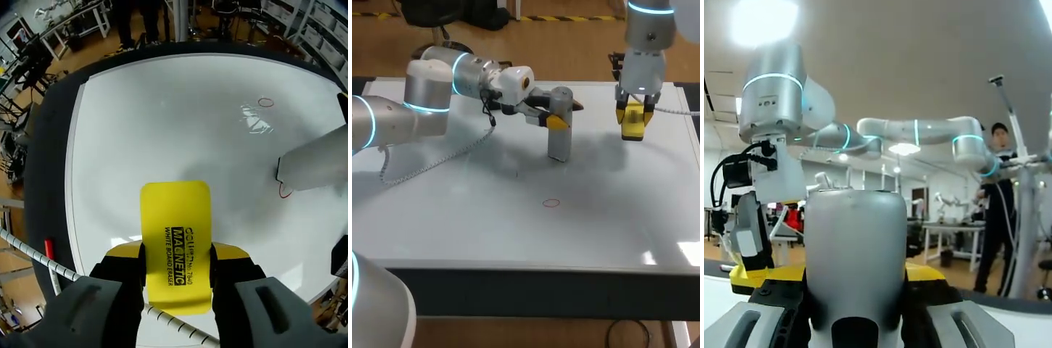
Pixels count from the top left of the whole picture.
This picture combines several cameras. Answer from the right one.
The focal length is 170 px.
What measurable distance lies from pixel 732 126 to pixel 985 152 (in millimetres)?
4053

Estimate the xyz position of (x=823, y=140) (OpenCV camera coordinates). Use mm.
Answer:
(-150, -96, 465)

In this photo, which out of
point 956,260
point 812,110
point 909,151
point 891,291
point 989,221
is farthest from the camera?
point 909,151

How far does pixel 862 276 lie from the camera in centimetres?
6.3

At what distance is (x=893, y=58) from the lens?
172.7 cm

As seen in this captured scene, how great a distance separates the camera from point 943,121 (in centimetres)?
60.2

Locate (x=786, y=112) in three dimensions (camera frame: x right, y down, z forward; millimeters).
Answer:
(-114, -83, 193)

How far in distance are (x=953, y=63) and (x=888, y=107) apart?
53.81 inches

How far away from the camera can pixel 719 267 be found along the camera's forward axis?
28.1cm

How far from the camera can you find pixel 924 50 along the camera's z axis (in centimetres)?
157.2

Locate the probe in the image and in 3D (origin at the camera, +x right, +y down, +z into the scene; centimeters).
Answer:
(856, 249), at (-0.8, 3.0, 6.5)

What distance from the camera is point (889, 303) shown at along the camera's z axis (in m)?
0.07

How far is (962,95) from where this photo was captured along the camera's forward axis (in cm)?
228.3

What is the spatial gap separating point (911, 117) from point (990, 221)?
88.89 inches

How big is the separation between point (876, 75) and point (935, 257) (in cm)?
345.9

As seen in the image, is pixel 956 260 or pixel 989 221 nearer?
pixel 989 221

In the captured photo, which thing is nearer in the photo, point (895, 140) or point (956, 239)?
point (895, 140)

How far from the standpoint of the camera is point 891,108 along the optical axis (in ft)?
9.32
